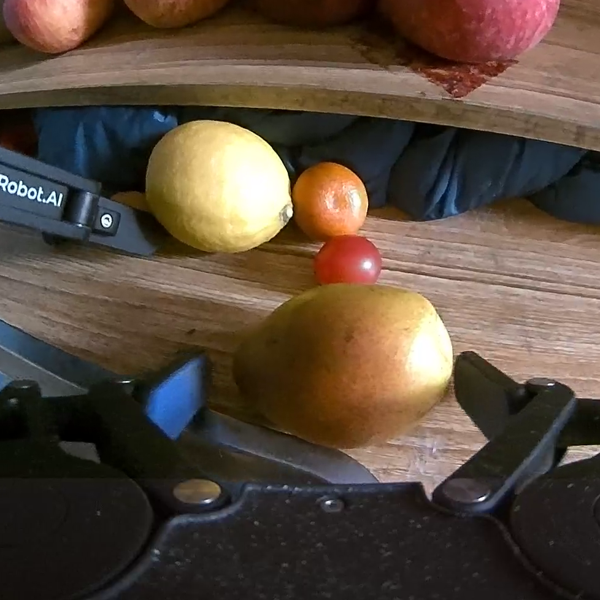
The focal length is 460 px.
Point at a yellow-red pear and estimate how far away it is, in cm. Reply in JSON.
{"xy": [346, 363], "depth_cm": 11.7}
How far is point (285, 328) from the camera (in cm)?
12.7
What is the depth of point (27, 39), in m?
0.18
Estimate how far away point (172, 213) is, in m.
0.17
